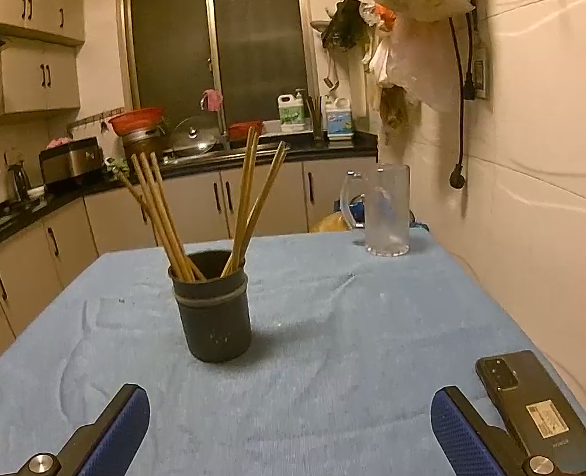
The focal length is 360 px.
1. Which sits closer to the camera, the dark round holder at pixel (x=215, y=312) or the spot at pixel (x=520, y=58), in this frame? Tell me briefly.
Looks like the dark round holder at pixel (x=215, y=312).
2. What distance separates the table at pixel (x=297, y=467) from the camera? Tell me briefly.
Roughly 9 inches.
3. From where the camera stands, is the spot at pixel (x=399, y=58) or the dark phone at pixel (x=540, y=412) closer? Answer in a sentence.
The dark phone at pixel (x=540, y=412) is nearer the lens.
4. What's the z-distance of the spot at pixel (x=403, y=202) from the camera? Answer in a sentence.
I'd estimate 23 inches.
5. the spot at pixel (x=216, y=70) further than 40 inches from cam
yes
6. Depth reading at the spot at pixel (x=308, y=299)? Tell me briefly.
Looks like 19 inches.
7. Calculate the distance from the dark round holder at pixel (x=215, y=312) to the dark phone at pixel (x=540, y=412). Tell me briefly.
approx 13 inches
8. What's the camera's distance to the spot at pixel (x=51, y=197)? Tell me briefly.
58 inches from the camera.
